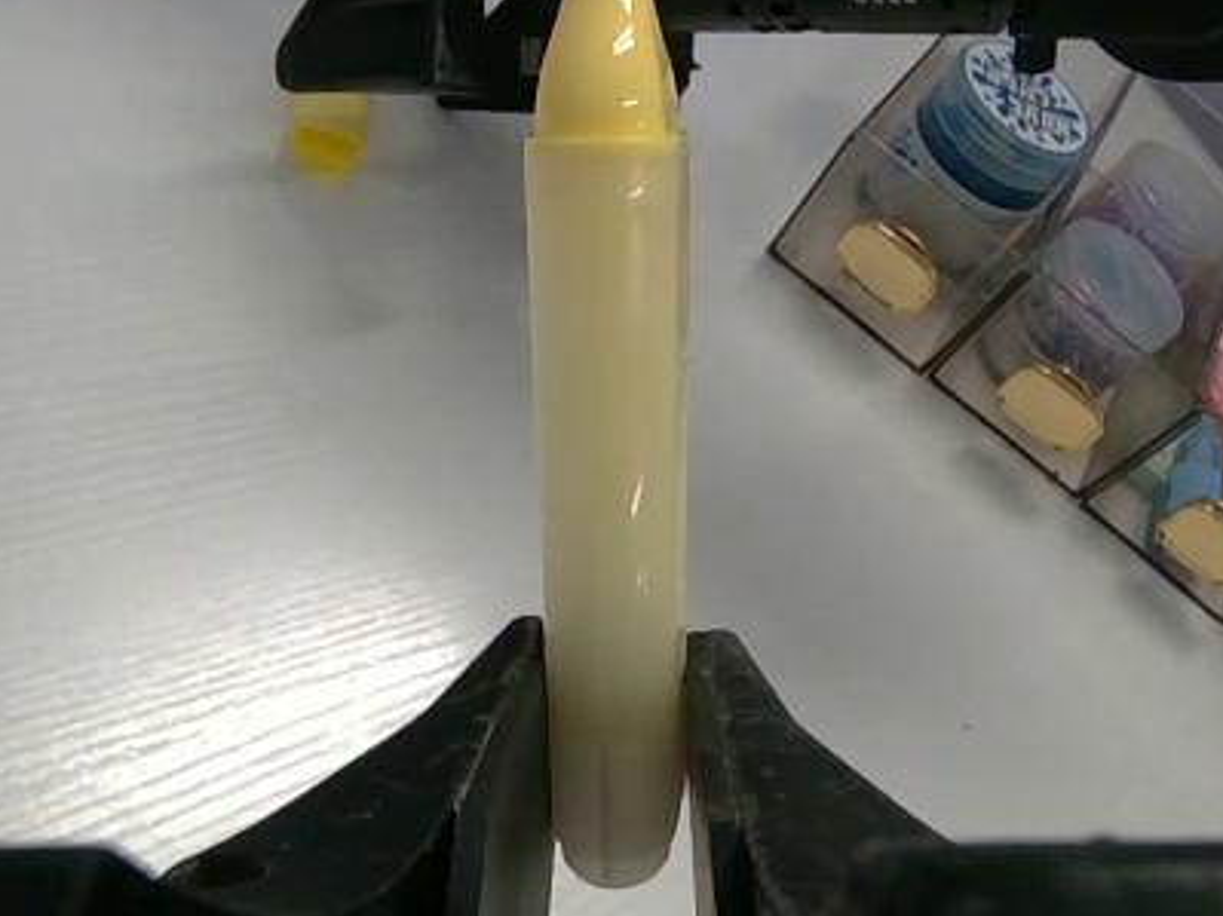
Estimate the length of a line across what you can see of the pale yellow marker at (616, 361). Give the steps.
Physical size ≈ 1.4 cm
Edge pixels: (534, 361), (685, 361)
Size in pixels = 685 - 534 = 151 px
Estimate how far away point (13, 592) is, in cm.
27.5
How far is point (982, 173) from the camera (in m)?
0.454
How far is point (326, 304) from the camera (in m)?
0.356
